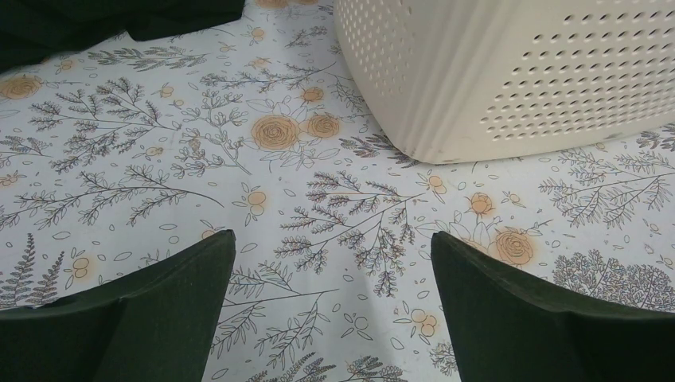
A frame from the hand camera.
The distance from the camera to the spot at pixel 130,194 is 242 millimetres.
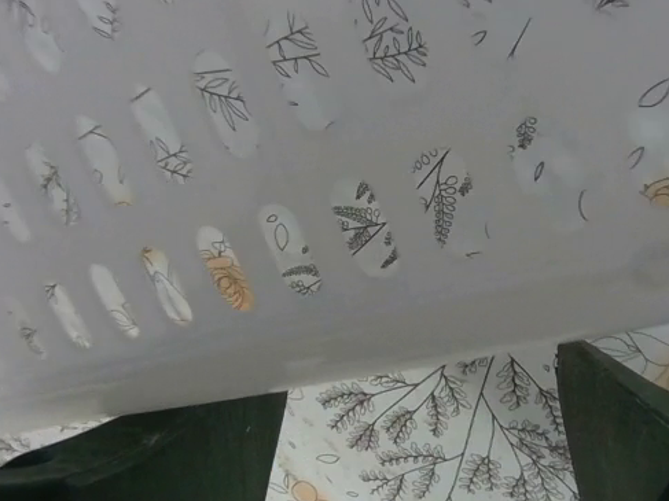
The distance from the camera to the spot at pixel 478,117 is 148 millimetres.
